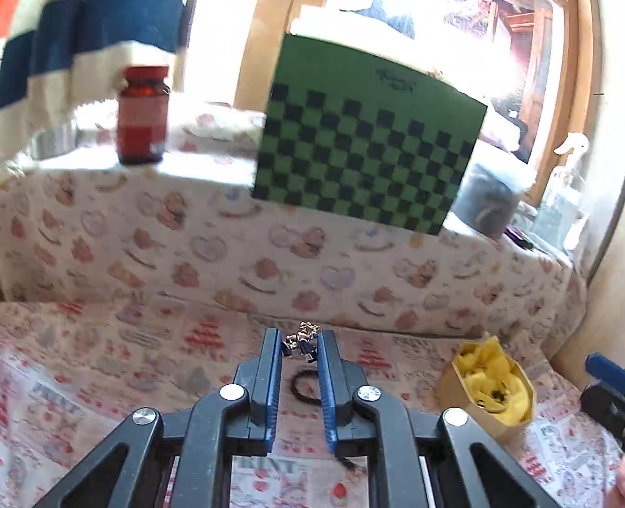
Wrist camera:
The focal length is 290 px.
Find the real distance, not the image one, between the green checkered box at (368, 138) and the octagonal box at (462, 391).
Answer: ~9.2 in
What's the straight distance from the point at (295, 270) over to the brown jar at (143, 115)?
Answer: approx 8.5 in
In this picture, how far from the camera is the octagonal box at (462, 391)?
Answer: Estimated at 8.7 in.
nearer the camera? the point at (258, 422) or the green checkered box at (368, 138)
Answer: The nearer one is the point at (258, 422).
